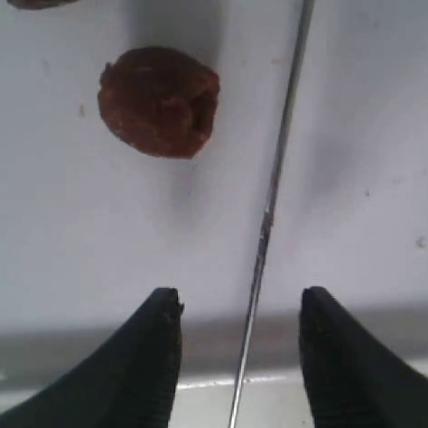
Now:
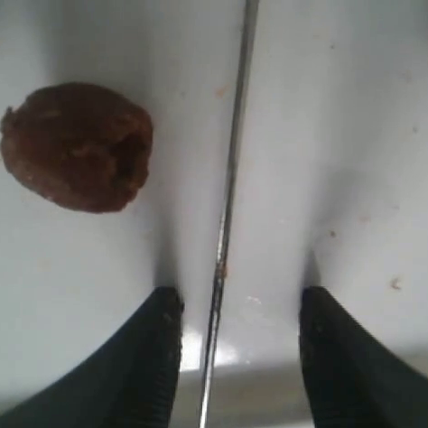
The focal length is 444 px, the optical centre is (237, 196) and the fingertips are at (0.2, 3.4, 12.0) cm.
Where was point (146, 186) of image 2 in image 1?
[210, 140]
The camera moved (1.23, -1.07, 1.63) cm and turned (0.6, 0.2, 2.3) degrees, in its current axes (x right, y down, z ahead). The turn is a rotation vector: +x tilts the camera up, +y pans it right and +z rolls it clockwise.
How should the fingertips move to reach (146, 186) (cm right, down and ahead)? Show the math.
Same point in image 1: (210, 140)
Lens distortion: small
With the camera's turn undone = (210, 140) rotated by (-0.6, -0.2, -2.3) degrees = (206, 146)
Disparity in x = 206 - 146 = 60 px
Pixels from centre = 206 - 237 = -31 px
Depth = (focal length * move right - pixels from centre * move ahead) / disparity = (444 * 1.23 - (-31) * 1.63) / 60 = (546.12 - (-50.53)) / 60 = 596.65 / 60 = 9.9 cm
Right of the camera = (x - centre x) * depth / focal length = (146 - 237) * 9.9 / 444 = -2.0 cm
Down from the camera = (y - centre y) * depth / focal length = (186 - 196) * 9.9 / 444 = -0.2 cm
Offset = (right, down, depth) - fingertips = (-2.0, -0.2, 9.9) - (0.2, 3.4, 12.0) = (-2.2, -3.6, -2.1) cm
If I closed now, would that point be between the fingertips? no
